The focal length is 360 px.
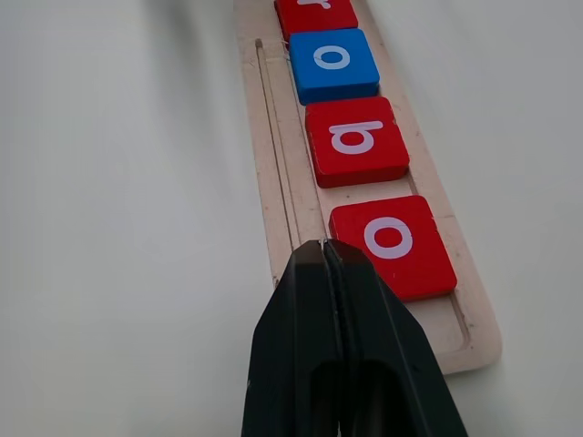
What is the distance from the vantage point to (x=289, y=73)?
0.461ft

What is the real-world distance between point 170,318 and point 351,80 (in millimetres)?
102

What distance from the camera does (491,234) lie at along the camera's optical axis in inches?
4.82

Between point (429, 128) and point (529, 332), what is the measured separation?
80 millimetres

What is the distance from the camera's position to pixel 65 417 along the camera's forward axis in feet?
0.337

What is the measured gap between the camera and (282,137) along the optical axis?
129 mm

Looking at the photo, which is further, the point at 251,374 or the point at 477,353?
the point at 477,353

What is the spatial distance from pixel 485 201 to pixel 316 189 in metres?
0.062

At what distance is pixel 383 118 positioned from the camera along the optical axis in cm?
12.6

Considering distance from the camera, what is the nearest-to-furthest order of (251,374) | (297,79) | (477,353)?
(251,374) < (477,353) < (297,79)

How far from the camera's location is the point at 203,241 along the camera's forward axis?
0.404 feet

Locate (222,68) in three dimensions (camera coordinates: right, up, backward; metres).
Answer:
(-0.028, 0.065, -0.157)

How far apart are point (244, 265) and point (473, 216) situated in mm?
81

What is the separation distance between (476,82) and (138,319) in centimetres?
16.4

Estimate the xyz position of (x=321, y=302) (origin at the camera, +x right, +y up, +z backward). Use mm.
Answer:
(6, -16, -68)

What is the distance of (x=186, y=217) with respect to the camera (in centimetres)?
12.7

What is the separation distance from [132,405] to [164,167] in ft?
0.264

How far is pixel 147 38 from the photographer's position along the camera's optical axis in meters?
0.167

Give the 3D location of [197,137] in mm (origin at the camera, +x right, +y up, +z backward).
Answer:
(-35, 32, -142)

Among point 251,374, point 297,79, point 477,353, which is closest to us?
point 251,374

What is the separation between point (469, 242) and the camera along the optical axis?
12.0cm

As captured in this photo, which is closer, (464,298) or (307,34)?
(464,298)

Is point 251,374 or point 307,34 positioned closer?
point 251,374
